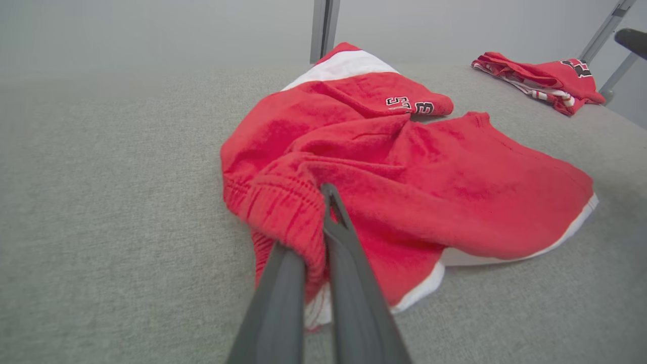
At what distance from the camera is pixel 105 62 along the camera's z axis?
563mm

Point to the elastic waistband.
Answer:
[283, 201]

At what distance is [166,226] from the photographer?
6.41 inches

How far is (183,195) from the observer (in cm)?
18.0

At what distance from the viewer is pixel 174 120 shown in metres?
0.245

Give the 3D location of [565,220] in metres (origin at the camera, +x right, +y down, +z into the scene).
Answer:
(0.201, 0.039, 0.199)

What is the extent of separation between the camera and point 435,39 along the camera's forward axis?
764 mm

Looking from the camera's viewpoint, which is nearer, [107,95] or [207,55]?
[107,95]

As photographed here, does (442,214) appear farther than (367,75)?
No

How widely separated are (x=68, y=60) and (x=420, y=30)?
2.966 ft

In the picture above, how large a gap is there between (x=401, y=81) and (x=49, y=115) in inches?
14.60

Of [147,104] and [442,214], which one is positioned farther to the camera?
[147,104]

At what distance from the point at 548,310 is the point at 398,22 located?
748 millimetres

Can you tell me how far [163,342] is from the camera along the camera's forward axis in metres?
0.123

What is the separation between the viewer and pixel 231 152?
16.3cm

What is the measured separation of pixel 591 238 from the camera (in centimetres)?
19.8

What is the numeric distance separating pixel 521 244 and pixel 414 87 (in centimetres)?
18.1

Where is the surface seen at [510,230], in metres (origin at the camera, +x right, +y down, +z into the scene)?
(0.138, 0.042, 0.180)
